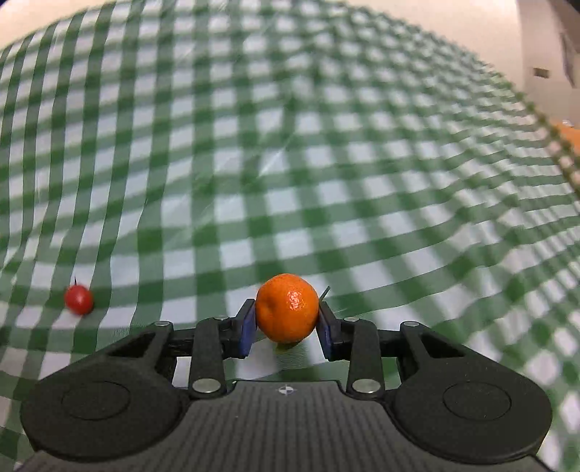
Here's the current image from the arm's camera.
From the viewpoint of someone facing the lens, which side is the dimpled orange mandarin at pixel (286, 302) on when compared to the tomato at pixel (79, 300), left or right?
Left
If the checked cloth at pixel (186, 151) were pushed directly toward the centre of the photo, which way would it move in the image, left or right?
Right
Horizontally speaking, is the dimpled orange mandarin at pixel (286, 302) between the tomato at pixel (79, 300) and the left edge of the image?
No
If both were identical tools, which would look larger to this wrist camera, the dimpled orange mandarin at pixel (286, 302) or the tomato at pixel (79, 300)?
The dimpled orange mandarin
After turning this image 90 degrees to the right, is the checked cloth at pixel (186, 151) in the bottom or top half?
Top
